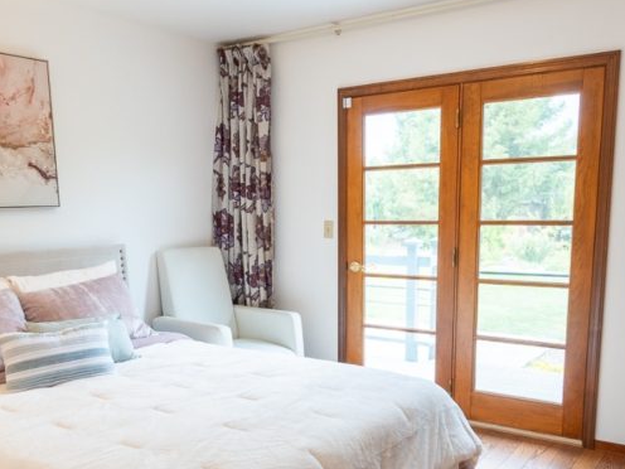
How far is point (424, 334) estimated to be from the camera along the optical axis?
156 inches

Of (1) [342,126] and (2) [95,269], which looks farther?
(1) [342,126]

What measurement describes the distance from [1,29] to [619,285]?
345cm

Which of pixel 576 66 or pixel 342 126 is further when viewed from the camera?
pixel 342 126

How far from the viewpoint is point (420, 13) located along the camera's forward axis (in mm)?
3861

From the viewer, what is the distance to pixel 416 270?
3.95 metres

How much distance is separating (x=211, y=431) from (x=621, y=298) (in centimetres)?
243

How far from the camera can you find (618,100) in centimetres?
335

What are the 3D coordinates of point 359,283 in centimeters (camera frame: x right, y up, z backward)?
(31, -34, -417)

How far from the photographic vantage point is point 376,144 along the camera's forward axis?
4.09 metres

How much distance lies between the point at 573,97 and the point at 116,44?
2.60 meters

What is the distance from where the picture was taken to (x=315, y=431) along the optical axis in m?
1.93

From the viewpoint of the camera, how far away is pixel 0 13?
3.30 m

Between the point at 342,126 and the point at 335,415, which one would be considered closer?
the point at 335,415

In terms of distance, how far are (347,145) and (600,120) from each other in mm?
1485

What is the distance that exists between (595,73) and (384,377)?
1999mm

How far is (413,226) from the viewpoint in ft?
13.0

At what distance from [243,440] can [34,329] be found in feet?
4.48

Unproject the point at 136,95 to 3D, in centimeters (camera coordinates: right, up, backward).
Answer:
(-110, 83, -399)

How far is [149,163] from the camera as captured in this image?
4.08m

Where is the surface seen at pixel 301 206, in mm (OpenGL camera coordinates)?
(-82, 168, -4362)

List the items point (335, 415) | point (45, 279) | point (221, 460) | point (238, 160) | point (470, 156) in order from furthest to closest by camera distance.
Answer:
point (238, 160) → point (470, 156) → point (45, 279) → point (335, 415) → point (221, 460)

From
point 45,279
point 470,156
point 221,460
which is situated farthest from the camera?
point 470,156
